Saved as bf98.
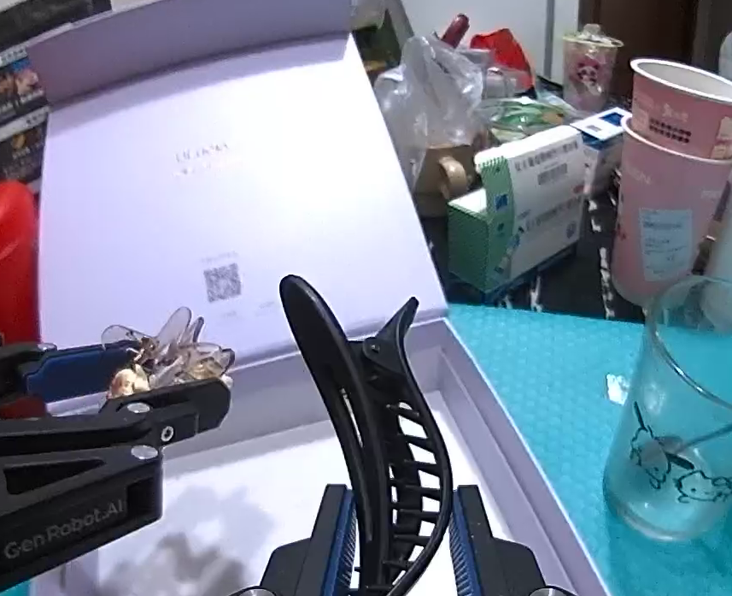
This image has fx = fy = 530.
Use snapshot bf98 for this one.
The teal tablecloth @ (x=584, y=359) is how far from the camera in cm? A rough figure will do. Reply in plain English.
The distance between the camera and the teal tablecloth @ (x=584, y=359) comes out to 31 cm.
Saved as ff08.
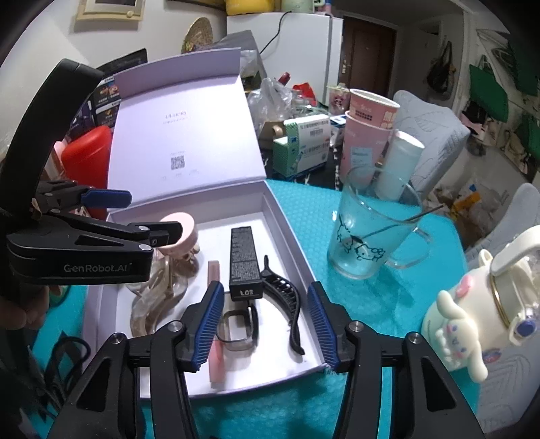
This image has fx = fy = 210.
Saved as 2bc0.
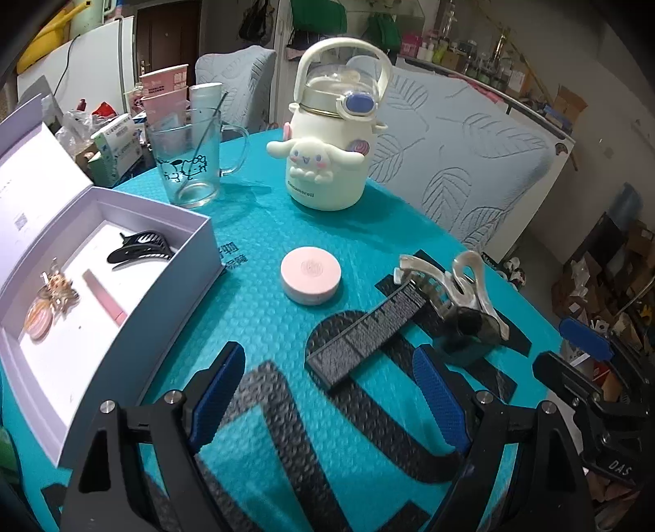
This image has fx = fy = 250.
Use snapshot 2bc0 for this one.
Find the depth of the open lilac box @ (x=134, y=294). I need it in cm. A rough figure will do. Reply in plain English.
The picture puts the open lilac box @ (x=134, y=294) at a depth of 18 cm.
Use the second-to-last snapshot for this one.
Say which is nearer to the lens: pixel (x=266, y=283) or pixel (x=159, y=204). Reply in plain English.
The nearer to the camera, of pixel (x=266, y=283) and pixel (x=159, y=204), is pixel (x=266, y=283).
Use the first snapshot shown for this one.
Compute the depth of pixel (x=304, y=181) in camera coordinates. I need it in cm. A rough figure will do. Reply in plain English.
Seen from the camera, pixel (x=304, y=181) lies at a depth of 30 cm.
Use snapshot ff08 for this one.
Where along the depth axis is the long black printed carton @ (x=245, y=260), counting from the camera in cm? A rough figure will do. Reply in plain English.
The z-distance from the camera to the long black printed carton @ (x=245, y=260) is 18 cm.
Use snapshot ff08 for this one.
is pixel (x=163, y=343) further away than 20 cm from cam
No.
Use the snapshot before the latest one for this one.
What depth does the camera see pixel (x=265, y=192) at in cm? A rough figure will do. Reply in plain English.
Pixel (x=265, y=192) has a depth from the camera of 27 cm.
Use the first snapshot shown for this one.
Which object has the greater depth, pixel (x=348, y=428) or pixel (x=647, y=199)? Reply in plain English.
Between pixel (x=348, y=428) and pixel (x=647, y=199), the greater distance from the camera belongs to pixel (x=647, y=199).
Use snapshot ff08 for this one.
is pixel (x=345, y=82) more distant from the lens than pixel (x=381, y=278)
Yes.
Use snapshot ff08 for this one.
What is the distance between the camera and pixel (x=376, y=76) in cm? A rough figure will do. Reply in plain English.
Relative to the camera, pixel (x=376, y=76) sits at a depth of 241 cm.
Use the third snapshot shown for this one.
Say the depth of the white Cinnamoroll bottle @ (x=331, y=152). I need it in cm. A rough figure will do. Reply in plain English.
The white Cinnamoroll bottle @ (x=331, y=152) lies at roughly 21 cm from the camera.
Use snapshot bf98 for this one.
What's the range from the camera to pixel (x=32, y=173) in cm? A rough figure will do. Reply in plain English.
The camera is separated from pixel (x=32, y=173) by 32 cm.
